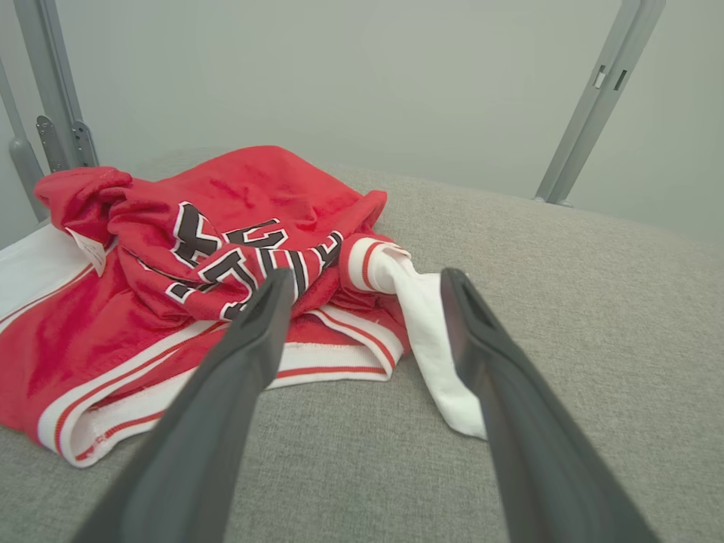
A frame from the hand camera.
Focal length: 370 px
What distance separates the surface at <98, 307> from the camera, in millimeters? 204mm
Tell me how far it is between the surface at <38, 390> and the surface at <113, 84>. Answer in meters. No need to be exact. 0.75m
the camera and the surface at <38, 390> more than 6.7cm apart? Yep
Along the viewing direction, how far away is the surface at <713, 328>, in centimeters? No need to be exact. 28cm
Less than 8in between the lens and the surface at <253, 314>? Yep
